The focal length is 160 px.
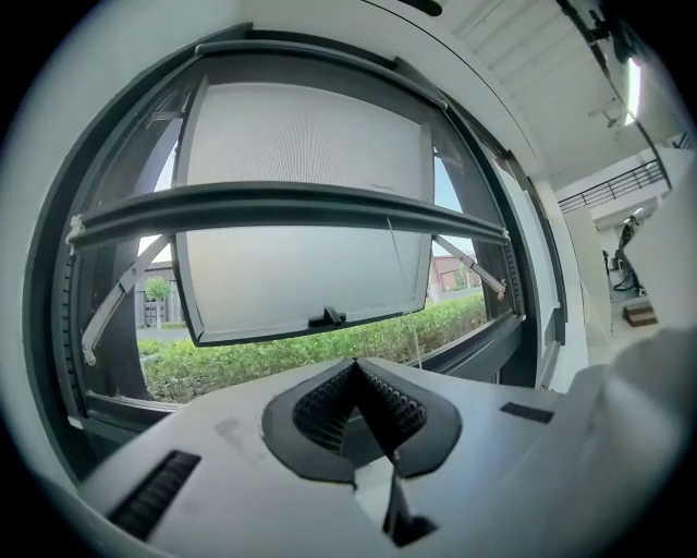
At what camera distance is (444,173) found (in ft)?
1.643

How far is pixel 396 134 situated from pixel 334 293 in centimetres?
60.9

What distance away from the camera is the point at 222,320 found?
0.387 m

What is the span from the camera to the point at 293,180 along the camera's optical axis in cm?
39.0

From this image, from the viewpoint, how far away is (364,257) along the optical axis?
0.527 metres

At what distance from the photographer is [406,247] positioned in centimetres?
58.7

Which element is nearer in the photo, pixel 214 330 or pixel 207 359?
pixel 214 330

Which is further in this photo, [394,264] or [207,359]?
[207,359]

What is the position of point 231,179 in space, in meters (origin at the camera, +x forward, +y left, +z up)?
(0.324, 0.302, 0.250)

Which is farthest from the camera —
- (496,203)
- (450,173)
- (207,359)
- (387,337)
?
(387,337)

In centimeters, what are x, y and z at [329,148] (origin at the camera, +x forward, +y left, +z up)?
(40.4, 6.4, 37.7)

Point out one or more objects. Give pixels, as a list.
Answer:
- grey bar [284, 207]

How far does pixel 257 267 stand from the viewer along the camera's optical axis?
0.403 metres

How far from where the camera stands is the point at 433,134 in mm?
464

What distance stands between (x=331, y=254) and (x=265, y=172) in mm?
290

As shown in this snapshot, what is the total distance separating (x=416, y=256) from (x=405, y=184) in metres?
0.273

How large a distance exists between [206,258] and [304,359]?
93.2 centimetres

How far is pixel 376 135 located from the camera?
1.465ft
